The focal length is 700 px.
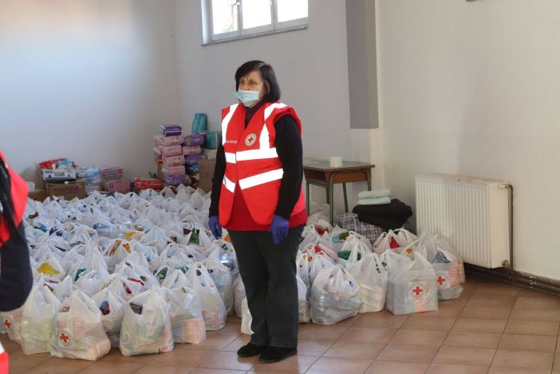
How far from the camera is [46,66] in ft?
24.4

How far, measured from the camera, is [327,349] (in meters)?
3.23

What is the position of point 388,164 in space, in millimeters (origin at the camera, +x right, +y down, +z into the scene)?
(815, -171, 5305)

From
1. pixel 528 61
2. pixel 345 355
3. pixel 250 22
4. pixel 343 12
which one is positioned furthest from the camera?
pixel 250 22

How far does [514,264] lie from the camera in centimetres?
416

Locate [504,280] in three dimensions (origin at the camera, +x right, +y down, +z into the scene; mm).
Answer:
(1346, 562, 4215)

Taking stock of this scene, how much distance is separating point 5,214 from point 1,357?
12.3 inches

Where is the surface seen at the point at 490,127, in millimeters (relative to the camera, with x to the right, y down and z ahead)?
(1270, -358, 4234)

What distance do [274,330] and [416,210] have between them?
2029mm

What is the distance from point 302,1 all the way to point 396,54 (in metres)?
1.54

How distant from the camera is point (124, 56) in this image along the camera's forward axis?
7965 millimetres

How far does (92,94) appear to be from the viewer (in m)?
7.76

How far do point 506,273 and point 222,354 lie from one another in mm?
1894

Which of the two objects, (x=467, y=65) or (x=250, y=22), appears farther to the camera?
(x=250, y=22)

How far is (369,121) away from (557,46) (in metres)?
1.79

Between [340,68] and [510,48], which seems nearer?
[510,48]

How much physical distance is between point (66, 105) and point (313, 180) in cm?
343

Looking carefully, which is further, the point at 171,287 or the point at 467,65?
the point at 467,65

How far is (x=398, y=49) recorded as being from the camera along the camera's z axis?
502cm

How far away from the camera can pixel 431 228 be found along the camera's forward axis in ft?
14.9

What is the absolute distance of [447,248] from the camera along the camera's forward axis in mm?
4203

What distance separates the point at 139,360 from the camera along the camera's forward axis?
3.23 metres

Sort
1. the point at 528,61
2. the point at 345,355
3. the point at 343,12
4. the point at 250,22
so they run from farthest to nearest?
the point at 250,22
the point at 343,12
the point at 528,61
the point at 345,355
